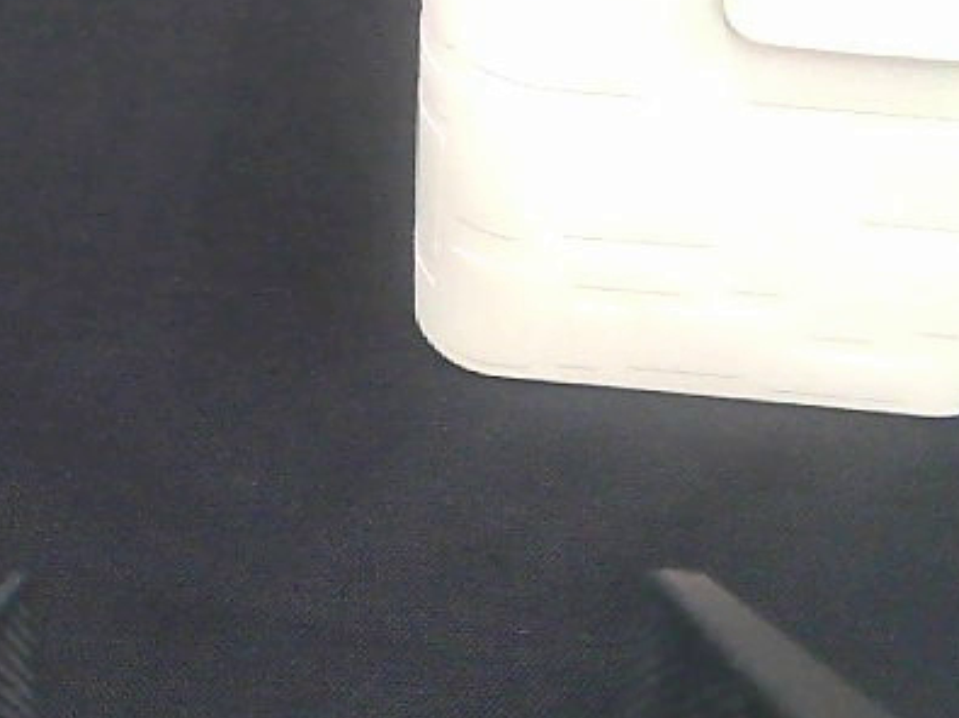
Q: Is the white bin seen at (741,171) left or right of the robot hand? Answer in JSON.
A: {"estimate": "right"}
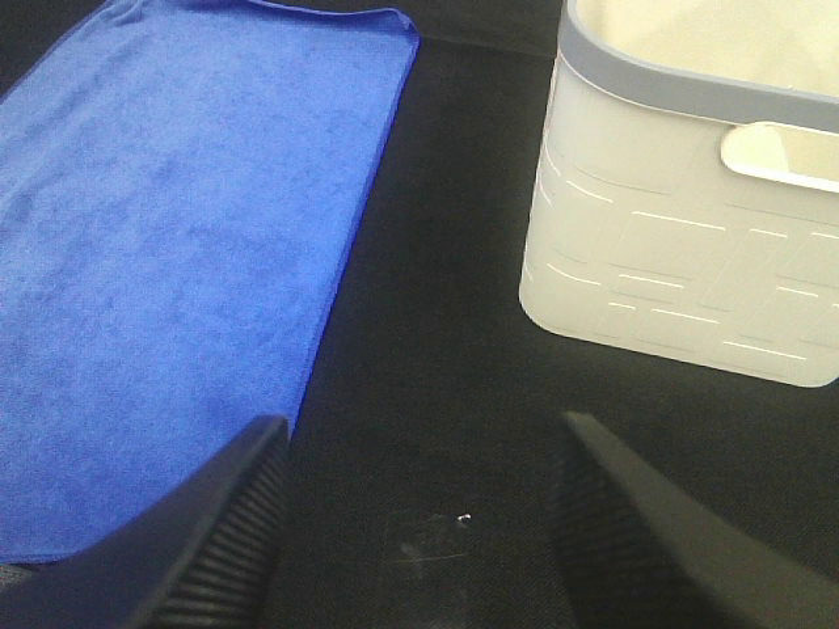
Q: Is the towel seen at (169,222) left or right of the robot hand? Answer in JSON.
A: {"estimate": "left"}
